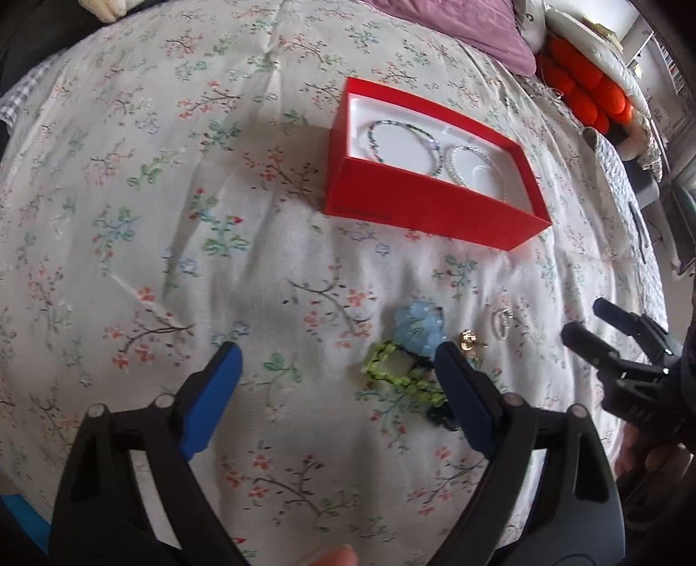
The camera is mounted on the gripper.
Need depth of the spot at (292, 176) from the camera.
Approximately 0.179 metres.
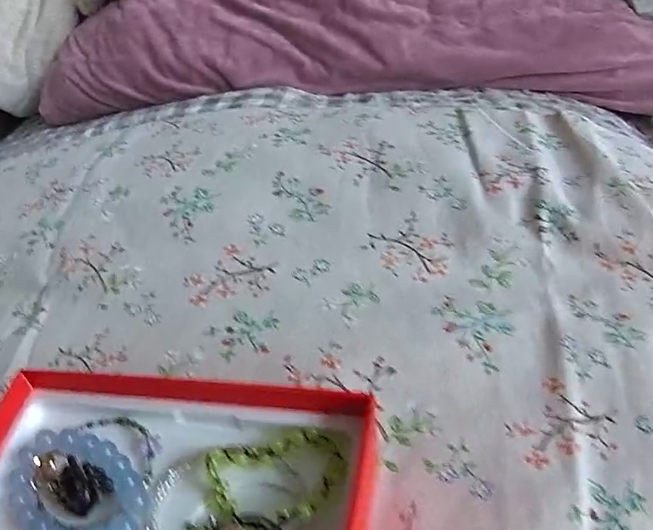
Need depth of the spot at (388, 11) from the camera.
Approximately 0.540 metres.
